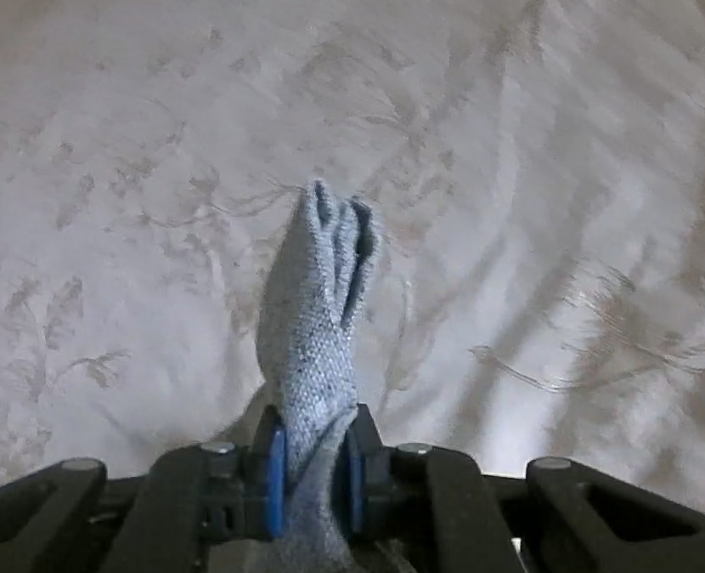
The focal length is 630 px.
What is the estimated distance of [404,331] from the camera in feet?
0.993

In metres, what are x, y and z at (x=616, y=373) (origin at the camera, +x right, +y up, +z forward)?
(0.107, -0.035, 0.238)

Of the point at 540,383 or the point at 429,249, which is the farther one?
the point at 429,249

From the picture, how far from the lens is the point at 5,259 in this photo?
22.74 inches

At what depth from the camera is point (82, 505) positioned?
7.6 centimetres

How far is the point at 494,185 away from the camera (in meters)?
0.307

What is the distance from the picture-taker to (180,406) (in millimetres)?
361

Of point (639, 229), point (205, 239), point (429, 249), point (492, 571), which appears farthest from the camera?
point (205, 239)

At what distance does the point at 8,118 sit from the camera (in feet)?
2.524

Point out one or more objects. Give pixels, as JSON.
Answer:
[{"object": "pants", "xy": [318, 321]}]

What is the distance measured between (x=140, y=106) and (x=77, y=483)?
0.536 m

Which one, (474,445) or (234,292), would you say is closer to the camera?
(474,445)

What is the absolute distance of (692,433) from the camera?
211mm

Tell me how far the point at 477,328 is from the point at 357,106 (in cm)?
18.0

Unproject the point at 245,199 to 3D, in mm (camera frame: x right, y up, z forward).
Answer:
(-71, 58, 411)

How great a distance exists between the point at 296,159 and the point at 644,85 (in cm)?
22.2

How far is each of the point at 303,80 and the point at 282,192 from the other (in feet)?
0.319

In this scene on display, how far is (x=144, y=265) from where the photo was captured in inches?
17.36
